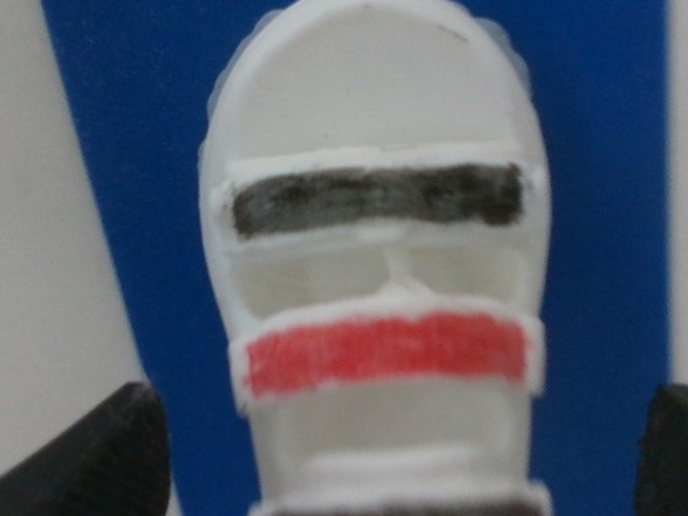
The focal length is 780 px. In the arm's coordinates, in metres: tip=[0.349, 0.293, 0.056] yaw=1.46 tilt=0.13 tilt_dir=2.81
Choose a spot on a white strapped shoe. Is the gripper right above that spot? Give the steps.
White strapped shoe: at (377, 268)
Where the gripper would land: (403, 440)
Error right in the image ≈ -0.004 m
Error up in the image ≈ 0.026 m
Image right, in the arm's axes = (cos(yaw), sin(yaw)) = (cos(1.46), sin(1.46)) = (0.111, 0.994)
Image up, in the arm's axes = (-sin(yaw), cos(yaw)) = (-0.994, 0.111)
Move = error right · image right + error up · image up = -0.004 · (0.111, 0.994) + 0.026 · (-0.994, 0.111) = (-0.026, -0.001) m
New position = tip + move = (0.349, 0.293) + (-0.026, -0.001) = (0.323, 0.292) m
Distance to move = √((-0.026)² + (-0.001)²) = 0.026 m
Lined up (within 0.02 m)? 0.026 ≥ 0.02, so no
